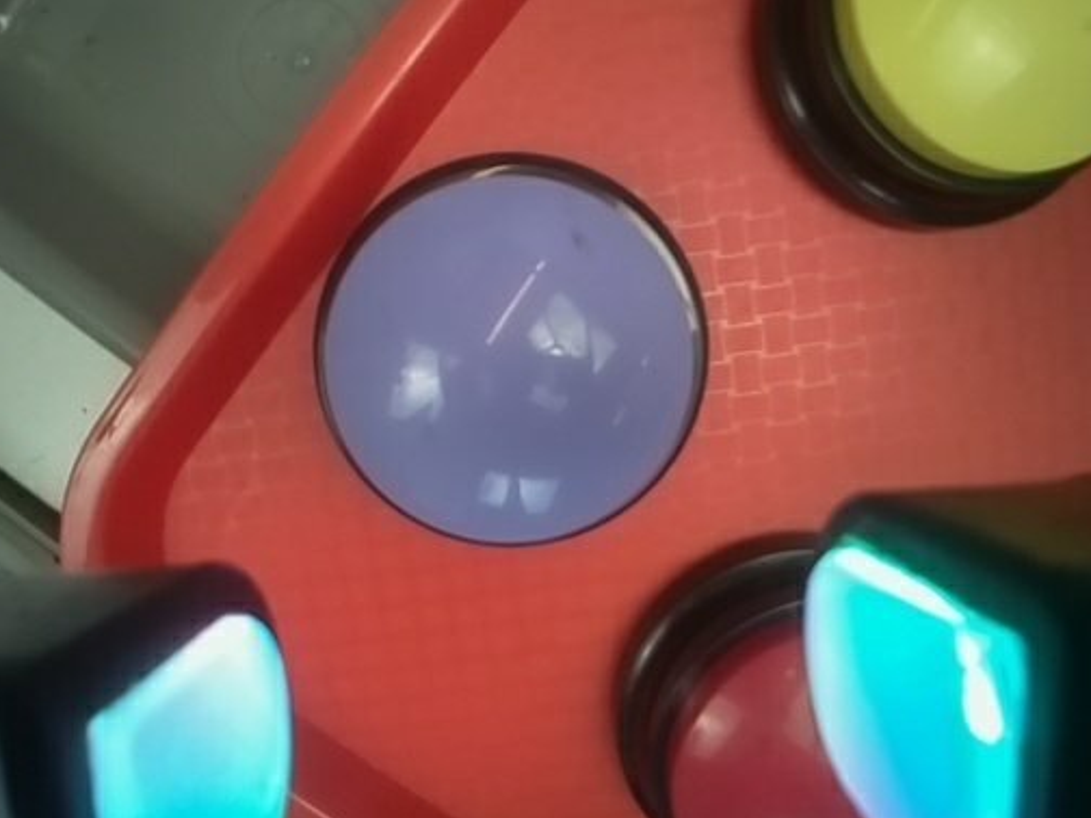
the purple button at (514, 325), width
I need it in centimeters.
7.3 centimeters
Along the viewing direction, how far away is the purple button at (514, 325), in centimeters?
13.1 centimeters
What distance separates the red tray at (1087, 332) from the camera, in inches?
6.6 inches
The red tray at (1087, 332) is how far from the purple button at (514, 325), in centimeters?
14.4 centimeters
